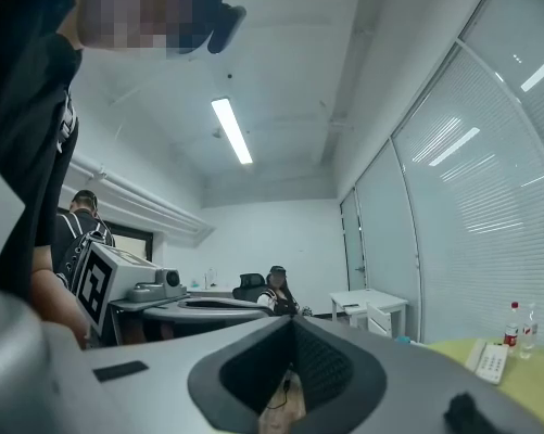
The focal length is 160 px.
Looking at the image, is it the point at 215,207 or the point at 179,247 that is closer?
the point at 179,247

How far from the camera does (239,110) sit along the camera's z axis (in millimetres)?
2394

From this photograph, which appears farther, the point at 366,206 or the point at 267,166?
the point at 267,166

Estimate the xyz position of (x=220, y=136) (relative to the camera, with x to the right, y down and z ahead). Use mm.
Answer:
(-764, -1196, 2307)

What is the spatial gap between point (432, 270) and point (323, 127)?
8.859 ft

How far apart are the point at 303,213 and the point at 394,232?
7.101 ft

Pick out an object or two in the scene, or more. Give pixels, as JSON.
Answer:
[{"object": "telephone", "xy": [493, 360]}]

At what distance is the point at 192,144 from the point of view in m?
2.982

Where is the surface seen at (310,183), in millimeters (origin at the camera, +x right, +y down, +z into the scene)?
(855, -767, 3652)

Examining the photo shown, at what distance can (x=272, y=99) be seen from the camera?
87.79 inches

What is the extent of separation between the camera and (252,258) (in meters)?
3.406

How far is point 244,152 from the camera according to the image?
2503 mm

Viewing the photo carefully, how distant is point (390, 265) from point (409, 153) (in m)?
1.185

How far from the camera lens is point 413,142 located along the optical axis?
107.7 cm

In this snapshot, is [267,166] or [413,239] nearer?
[413,239]

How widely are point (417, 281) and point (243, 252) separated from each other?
10.116 feet

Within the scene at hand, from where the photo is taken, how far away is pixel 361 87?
1.827 m

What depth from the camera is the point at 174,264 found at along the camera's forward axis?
2.961 metres
